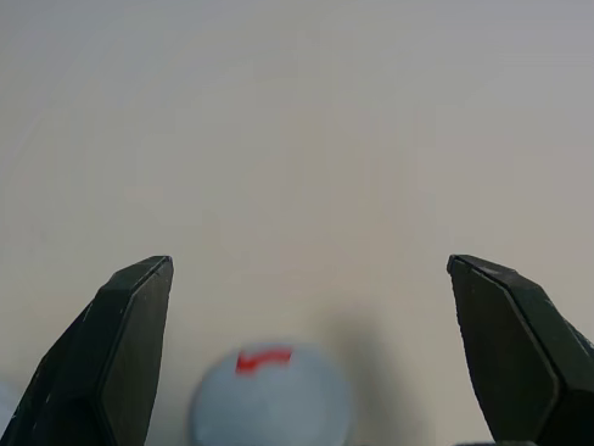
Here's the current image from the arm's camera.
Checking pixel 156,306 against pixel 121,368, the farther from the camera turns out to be pixel 156,306.
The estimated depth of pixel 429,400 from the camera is 16.1 centimetres.
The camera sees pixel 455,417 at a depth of 15.6 centimetres.
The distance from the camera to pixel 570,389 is 7.8 centimetres.
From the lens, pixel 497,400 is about 10.1 centimetres away.
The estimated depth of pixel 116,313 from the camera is 8.9 centimetres.
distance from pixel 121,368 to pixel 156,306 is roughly 2.7 centimetres
